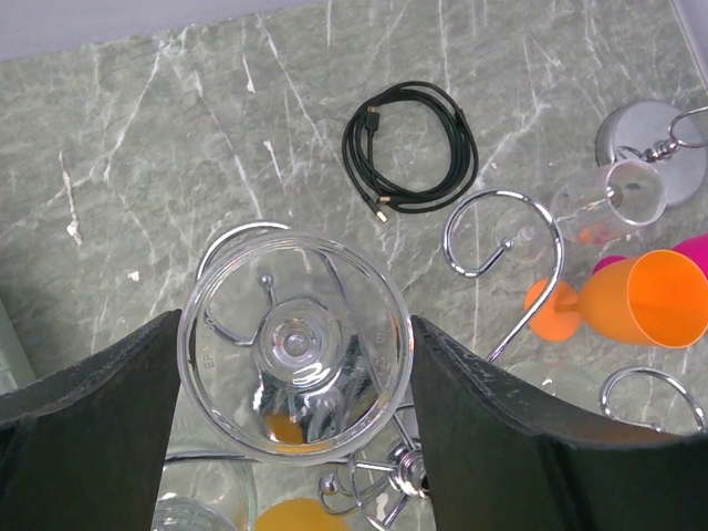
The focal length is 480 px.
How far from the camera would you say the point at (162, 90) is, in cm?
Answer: 52.5
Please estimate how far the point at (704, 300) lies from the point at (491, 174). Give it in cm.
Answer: 25.4
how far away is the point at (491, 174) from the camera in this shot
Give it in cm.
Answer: 59.7
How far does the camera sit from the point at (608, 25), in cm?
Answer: 67.0
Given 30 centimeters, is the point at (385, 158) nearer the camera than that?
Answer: no
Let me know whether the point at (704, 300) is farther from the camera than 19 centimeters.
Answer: yes
